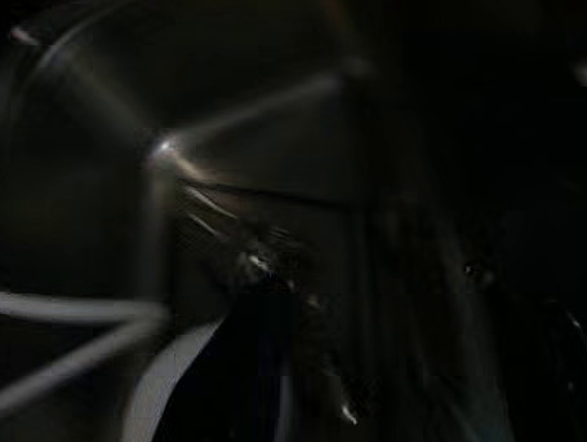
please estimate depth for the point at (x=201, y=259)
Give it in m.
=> 0.544 metres, roughly.
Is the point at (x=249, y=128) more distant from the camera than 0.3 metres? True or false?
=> true
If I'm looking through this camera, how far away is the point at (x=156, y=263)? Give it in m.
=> Depth: 0.566 metres.
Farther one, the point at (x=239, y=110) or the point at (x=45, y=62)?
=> The point at (x=239, y=110) is more distant.
